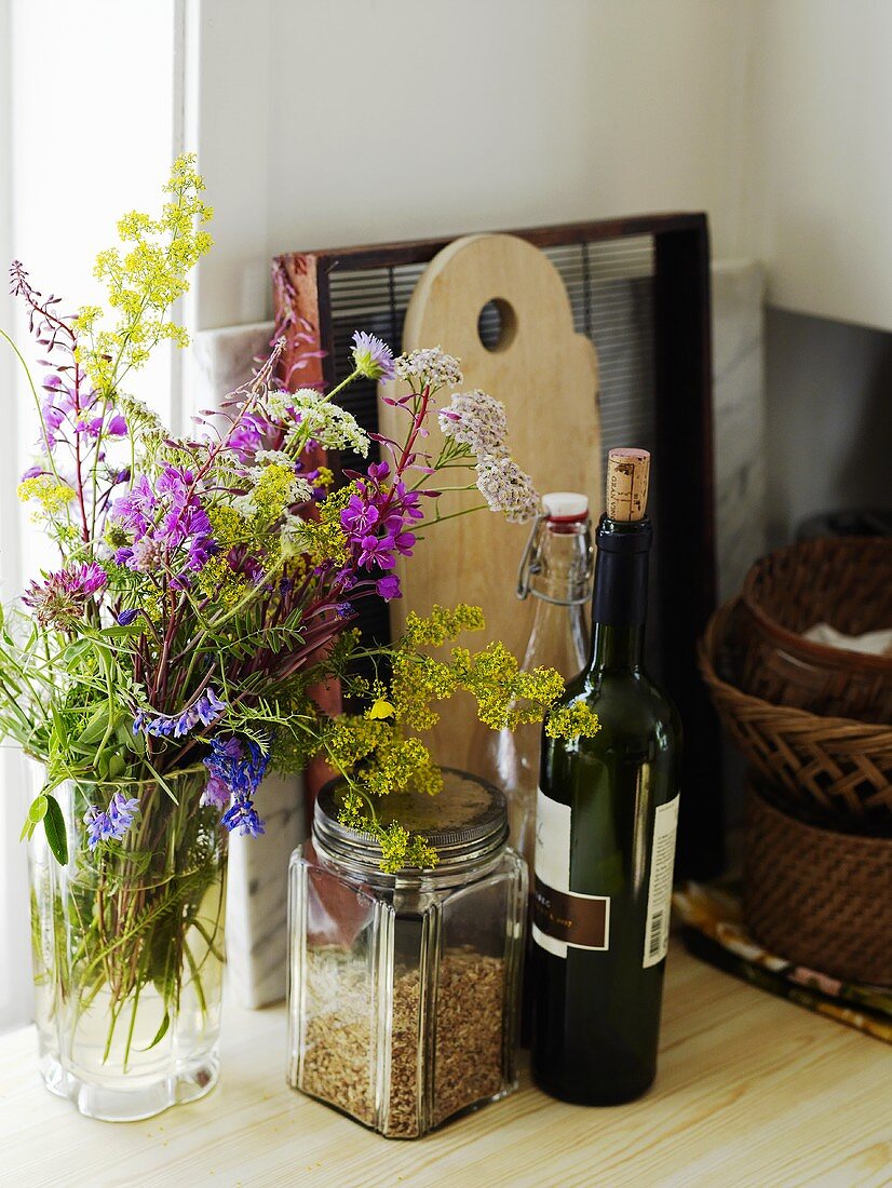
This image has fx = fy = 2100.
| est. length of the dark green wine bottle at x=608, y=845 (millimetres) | 333 |
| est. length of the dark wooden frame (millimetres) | 440 |
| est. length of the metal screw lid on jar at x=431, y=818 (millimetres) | 100 |
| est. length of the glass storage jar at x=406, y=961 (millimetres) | 191 |
